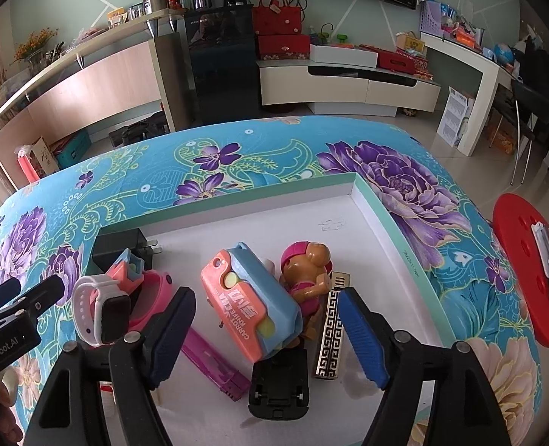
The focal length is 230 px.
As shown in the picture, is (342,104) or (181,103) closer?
(181,103)

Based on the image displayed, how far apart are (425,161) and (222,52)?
1.054 meters

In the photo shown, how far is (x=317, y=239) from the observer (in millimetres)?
217

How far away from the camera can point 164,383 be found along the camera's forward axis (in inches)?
5.20

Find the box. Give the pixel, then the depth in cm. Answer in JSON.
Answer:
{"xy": [379, 203], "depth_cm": 20.8}

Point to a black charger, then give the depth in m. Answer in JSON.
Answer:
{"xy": [118, 245], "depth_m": 0.173}

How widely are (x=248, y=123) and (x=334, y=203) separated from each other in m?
0.212

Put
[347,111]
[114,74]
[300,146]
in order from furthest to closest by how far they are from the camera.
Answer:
[347,111] > [114,74] > [300,146]

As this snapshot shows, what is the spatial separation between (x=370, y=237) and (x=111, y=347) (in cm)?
22.3

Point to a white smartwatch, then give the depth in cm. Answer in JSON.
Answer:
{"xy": [99, 309], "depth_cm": 11.0}

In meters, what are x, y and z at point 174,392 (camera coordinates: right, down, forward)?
(-0.074, 0.128, 0.128)

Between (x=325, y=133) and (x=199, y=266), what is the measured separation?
268mm

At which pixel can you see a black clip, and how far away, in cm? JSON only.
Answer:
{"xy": [277, 385], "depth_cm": 11.1}

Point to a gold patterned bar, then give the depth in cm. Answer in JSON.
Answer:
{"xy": [331, 340], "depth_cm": 13.7}

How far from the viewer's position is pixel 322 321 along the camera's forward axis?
147mm

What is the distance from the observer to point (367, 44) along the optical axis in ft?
3.961

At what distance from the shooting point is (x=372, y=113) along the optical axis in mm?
1348

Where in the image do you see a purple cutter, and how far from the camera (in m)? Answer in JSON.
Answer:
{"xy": [213, 362], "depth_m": 0.139}

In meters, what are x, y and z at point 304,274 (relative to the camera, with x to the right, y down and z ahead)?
(0.021, 0.035, 0.154)

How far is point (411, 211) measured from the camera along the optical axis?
23.6 cm

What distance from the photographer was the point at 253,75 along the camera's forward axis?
101.4 centimetres

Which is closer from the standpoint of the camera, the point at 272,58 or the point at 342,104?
the point at 272,58

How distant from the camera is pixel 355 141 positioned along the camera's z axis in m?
0.324
